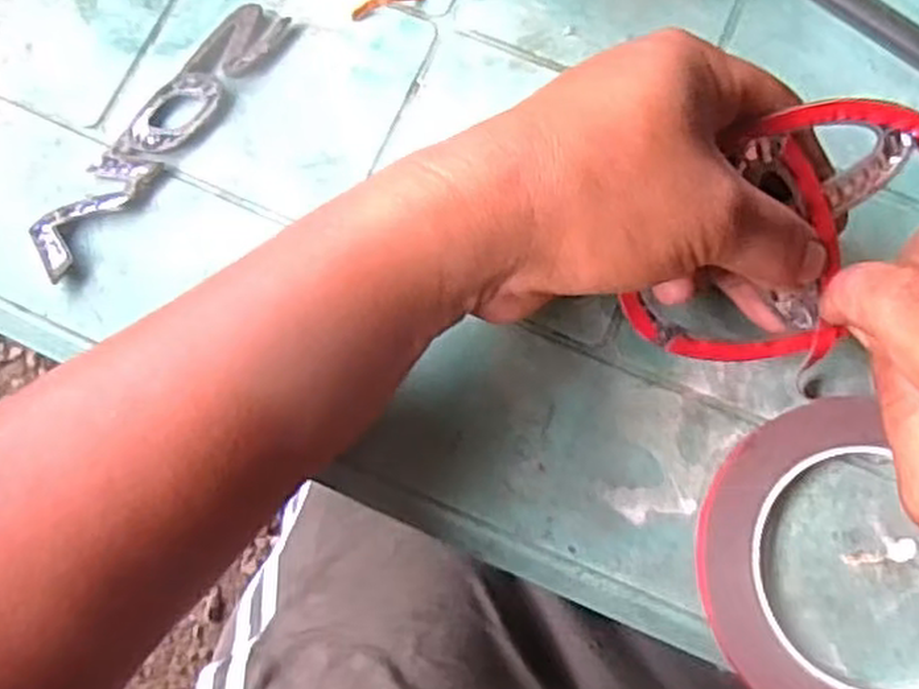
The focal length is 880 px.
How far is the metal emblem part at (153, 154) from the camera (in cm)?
34.3
